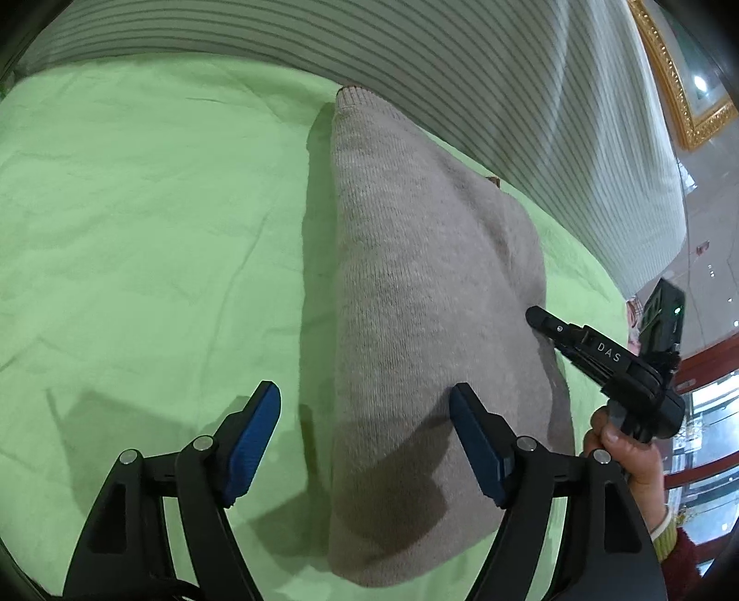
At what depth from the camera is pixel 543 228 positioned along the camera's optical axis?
299 mm

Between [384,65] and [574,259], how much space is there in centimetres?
37.6

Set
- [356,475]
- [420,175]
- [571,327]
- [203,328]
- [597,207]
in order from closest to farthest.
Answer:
[356,475] < [203,328] < [420,175] < [571,327] < [597,207]

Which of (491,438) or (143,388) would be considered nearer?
(491,438)

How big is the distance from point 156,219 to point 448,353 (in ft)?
0.551

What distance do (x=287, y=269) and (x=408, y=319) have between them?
0.255 feet

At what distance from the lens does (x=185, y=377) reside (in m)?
0.120

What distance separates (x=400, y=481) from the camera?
100mm

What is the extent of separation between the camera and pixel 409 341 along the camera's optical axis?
11.8 centimetres

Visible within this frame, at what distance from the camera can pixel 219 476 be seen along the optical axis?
62 millimetres

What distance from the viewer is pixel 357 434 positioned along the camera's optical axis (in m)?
0.109

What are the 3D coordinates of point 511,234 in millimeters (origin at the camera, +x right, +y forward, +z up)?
(124, 214, 66)

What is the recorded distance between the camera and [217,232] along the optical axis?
14.0cm

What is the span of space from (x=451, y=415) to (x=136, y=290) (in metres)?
0.164

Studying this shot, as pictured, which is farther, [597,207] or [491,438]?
[597,207]

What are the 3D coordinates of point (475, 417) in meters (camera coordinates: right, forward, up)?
(0.039, 0.090, -0.037)

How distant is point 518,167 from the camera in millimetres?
250

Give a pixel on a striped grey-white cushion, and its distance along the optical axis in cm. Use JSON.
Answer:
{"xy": [485, 93], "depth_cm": 17.6}

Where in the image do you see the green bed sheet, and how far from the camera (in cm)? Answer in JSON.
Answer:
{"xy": [139, 208], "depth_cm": 11.6}
